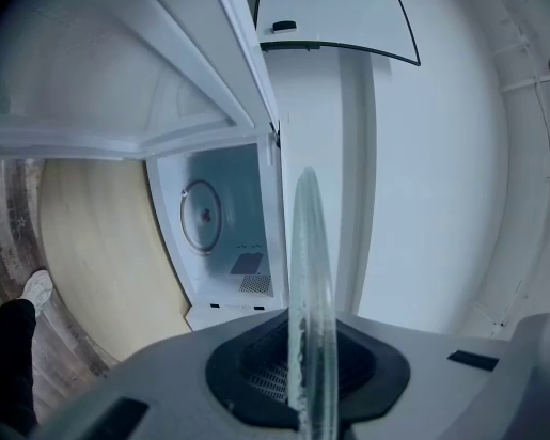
The estimated depth of pixel (273,240) from the camera is 10.2 inches.
Seen from the camera, pixel (436,224) lies at a depth of 31.1 inches.
Between pixel (402,338) and pixel (397,245), the more distant from the lens is pixel (397,245).
